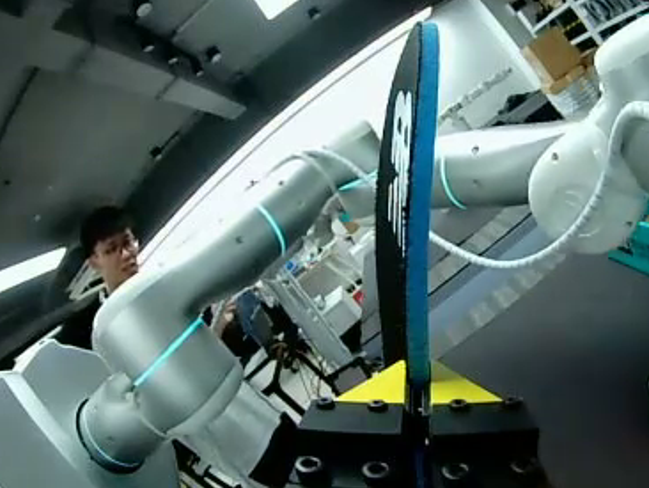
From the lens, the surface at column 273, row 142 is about 4.73 metres away.
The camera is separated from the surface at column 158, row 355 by 0.39 metres.
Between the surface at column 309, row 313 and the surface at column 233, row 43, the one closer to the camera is the surface at column 309, row 313.
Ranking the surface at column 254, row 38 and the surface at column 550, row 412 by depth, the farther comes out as the surface at column 254, row 38.
